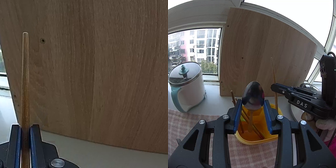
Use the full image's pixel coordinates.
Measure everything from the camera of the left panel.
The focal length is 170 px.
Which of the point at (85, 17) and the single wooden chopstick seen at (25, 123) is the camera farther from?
The point at (85, 17)
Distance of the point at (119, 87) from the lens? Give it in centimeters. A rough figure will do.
Roughly 28 cm
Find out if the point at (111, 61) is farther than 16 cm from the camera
Yep
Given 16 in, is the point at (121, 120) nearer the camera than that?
Yep
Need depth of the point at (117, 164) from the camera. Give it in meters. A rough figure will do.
Roughly 0.31 m
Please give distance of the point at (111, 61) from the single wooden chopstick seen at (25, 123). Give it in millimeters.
Roughly 178 mm
